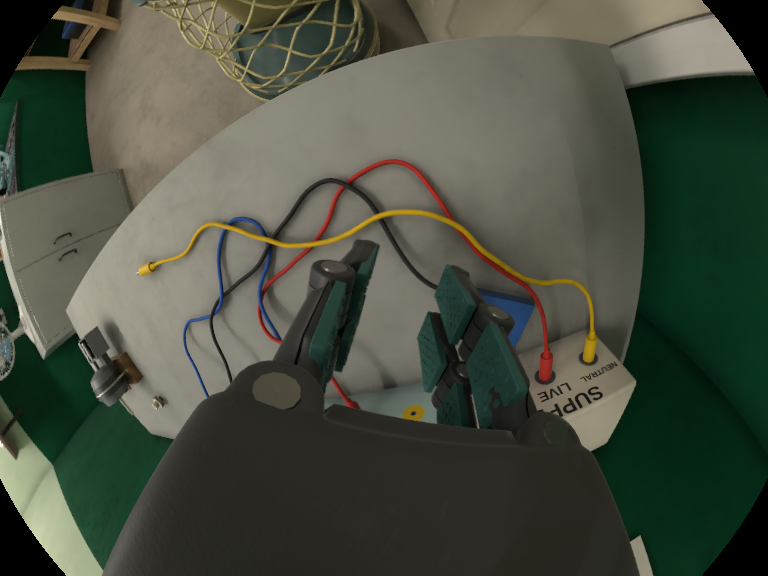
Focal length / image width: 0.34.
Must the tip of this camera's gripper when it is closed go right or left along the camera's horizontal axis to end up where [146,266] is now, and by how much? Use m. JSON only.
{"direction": "left", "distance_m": 0.292}

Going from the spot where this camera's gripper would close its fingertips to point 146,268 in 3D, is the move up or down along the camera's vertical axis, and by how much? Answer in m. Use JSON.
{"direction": "up", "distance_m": 0.034}

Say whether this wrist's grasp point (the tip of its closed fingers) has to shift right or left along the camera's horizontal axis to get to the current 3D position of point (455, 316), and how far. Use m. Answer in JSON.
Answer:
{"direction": "right", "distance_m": 0.022}

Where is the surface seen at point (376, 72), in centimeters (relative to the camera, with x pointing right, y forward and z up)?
(-0.6, 15.1, 16.6)

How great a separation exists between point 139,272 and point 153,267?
32 millimetres

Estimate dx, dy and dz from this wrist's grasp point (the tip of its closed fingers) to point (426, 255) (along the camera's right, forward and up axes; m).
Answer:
(0.027, 0.084, 0.038)

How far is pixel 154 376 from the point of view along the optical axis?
32.2 cm

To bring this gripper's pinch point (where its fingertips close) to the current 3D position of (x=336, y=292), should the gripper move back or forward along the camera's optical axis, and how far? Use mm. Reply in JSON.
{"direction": "back", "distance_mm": 54}

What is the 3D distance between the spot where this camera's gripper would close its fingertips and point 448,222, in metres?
0.090

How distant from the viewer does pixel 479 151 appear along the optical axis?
174mm

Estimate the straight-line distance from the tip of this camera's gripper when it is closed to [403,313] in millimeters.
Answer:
109

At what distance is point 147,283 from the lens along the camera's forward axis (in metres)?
0.239

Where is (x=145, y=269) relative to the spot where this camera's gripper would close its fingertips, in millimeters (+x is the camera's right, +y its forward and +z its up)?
(-295, 88, 33)

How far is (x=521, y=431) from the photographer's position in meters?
0.044

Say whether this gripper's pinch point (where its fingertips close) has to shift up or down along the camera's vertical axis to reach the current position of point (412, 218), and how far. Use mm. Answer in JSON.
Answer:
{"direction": "up", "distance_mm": 66}

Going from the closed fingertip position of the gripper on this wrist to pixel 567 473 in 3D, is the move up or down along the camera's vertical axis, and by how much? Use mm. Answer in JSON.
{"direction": "down", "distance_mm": 22}

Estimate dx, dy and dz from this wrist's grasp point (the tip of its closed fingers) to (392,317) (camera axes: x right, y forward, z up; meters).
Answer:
(0.000, 0.110, -0.016)

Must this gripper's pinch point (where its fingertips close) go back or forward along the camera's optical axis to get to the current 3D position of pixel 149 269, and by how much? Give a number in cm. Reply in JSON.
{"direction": "forward", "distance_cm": 8.8}
